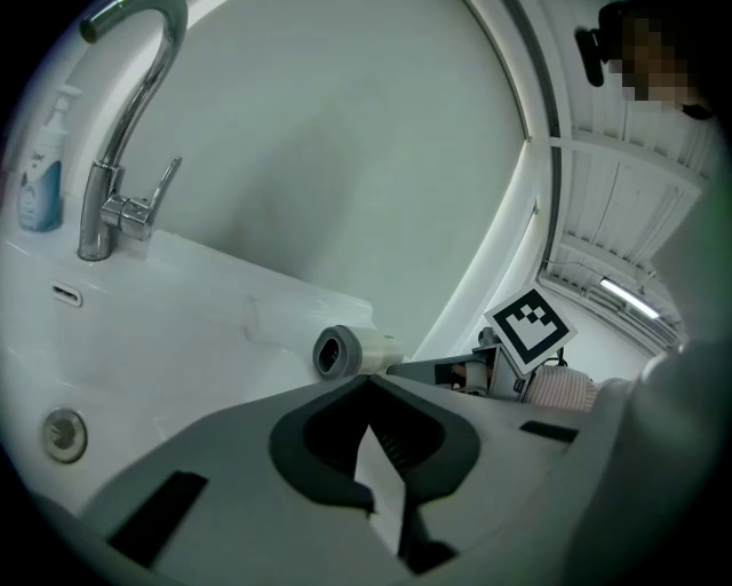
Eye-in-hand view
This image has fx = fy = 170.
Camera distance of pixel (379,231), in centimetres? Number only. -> 52.5
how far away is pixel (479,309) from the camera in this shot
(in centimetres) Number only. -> 95.1
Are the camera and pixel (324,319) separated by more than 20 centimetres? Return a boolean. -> true
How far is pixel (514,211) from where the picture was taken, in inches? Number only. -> 34.2
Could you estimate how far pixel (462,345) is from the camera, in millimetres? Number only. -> 1000
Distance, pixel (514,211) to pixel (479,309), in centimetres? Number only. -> 70.4
